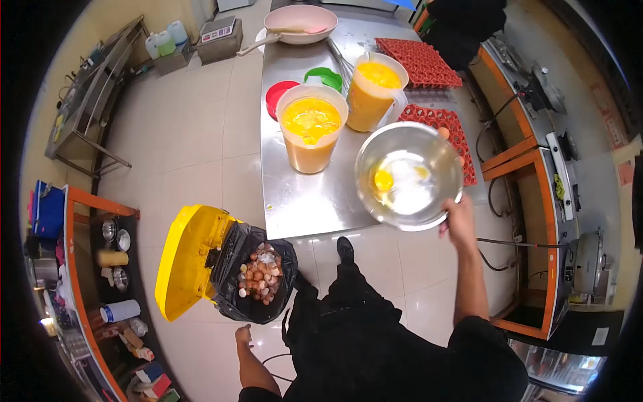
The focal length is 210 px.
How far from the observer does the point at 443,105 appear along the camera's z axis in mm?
704

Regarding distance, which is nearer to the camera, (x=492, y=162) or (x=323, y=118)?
(x=323, y=118)

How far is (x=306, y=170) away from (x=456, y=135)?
0.54 meters

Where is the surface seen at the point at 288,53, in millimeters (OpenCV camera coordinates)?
(-190, -575, 638)

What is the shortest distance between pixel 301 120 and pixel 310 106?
0.128ft

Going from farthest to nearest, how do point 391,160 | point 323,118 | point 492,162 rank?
point 492,162, point 391,160, point 323,118

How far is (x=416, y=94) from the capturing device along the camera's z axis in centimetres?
69.3

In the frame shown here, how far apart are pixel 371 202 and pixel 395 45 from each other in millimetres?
717

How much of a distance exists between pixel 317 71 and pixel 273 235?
20.94 inches

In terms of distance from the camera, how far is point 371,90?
0.42 m

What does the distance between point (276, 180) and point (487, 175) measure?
1.58 metres

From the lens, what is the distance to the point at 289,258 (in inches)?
31.83

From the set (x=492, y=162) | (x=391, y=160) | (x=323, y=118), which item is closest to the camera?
(x=323, y=118)

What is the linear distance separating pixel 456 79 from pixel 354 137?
0.56 m

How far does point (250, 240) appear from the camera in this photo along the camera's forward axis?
0.79m

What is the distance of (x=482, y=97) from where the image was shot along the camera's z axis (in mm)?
2130

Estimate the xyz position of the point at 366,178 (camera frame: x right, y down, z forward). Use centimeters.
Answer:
(6.2, -4.8, 43.2)

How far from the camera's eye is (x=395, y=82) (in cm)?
44.7

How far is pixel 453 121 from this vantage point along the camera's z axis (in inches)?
25.04

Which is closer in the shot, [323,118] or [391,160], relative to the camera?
[323,118]

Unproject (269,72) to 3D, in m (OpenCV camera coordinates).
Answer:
(-0.244, -0.469, 0.619)

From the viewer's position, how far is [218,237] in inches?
29.60
